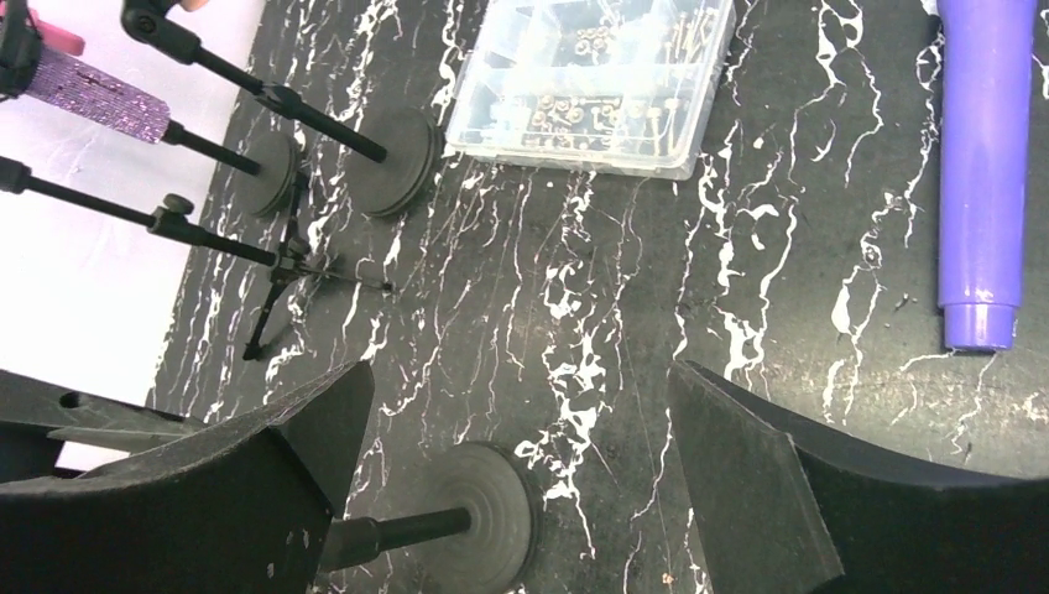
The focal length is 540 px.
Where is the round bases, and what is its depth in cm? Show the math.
Position in the image: (396, 161)
Endpoints: (366, 215), (415, 108)
Size in the image = √((415 − 366)² + (215 − 108)²) = 118 px
True size ≈ 11.2 cm
Distance from the camera = focal length × true size / size in the image = 540 × 11.2 / 118 = 51.3 cm
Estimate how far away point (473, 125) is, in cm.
43.1
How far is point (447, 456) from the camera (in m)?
0.41
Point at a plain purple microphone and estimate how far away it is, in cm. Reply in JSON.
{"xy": [986, 161], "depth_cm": 25.9}
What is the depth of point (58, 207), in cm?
63.1
